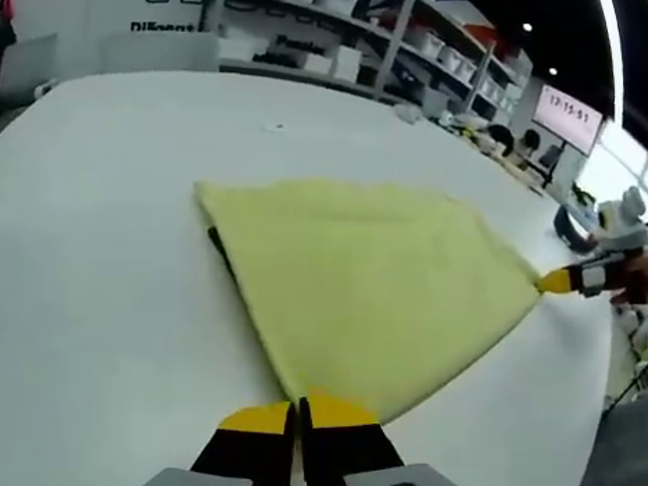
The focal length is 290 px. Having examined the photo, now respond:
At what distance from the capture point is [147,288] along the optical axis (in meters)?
0.150

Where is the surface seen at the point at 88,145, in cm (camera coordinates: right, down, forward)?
(-27.8, -12.8, 25.7)

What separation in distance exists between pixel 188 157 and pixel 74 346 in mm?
235

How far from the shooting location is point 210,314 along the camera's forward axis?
0.152 meters

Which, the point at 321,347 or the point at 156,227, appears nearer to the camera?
the point at 321,347

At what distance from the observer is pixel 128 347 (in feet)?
0.387

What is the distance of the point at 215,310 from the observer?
15.6 centimetres

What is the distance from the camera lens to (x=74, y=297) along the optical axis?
0.123 m

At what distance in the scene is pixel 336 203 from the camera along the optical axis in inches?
11.17

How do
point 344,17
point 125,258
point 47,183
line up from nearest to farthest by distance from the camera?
point 125,258 → point 47,183 → point 344,17

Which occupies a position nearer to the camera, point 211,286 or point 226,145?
point 211,286

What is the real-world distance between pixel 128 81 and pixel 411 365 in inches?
33.14

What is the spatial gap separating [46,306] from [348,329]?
0.183 metres

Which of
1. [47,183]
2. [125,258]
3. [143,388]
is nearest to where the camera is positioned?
[143,388]

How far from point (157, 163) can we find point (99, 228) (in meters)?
0.116

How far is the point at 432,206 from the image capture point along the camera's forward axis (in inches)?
14.16

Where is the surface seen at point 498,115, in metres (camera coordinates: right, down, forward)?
(2.869, -2.087, 3.849)

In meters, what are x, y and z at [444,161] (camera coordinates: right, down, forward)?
(0.298, -0.201, 0.662)

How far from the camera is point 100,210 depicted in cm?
18.4

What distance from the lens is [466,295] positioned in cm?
23.6

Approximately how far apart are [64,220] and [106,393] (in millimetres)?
152

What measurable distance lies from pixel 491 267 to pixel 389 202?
0.140 meters
